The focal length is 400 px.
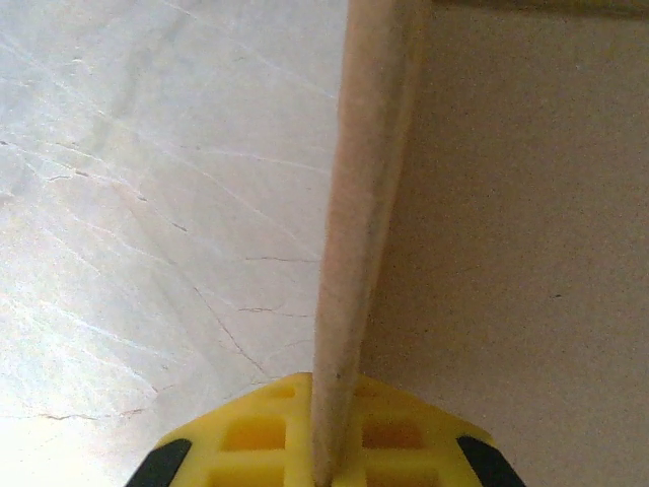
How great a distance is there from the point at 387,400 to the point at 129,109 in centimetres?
11.3

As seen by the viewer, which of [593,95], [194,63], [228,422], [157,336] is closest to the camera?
[228,422]

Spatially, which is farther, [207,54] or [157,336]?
[157,336]

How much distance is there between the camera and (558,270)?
0.345 ft

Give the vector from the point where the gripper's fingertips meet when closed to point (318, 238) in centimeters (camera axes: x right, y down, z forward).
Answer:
(-0.1, -3.7, 2.6)

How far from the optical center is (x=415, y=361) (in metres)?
0.12

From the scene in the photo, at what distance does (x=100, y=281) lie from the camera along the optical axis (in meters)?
0.14

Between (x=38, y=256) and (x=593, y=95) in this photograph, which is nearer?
(x=593, y=95)

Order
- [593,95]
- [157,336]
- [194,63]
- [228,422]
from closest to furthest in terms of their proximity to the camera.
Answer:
[228,422]
[593,95]
[194,63]
[157,336]

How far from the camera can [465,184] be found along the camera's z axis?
10.6cm

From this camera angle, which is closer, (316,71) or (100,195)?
(316,71)

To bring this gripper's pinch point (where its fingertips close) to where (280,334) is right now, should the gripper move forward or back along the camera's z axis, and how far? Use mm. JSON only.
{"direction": "forward", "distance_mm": 35}

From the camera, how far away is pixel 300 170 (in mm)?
115

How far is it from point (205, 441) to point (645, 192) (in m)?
0.11

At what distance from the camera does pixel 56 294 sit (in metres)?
0.14

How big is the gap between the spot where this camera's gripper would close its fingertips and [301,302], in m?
0.04

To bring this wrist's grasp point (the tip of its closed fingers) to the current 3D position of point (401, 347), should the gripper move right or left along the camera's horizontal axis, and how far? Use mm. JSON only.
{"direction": "right", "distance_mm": 24}

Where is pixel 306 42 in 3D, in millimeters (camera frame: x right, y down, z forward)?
(-3, -55, 107)

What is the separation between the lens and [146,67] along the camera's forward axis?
0.12 meters

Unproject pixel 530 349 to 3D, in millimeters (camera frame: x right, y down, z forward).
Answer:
(60, 29, 111)

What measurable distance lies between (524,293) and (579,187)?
0.03 meters

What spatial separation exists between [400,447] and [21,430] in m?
0.17

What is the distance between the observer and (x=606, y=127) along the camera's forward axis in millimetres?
96

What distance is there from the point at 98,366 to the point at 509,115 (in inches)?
6.30

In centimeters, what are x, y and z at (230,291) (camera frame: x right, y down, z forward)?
(-2.8, 1.5, 12.9)

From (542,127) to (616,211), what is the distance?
2.8 centimetres

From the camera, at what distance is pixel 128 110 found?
123mm
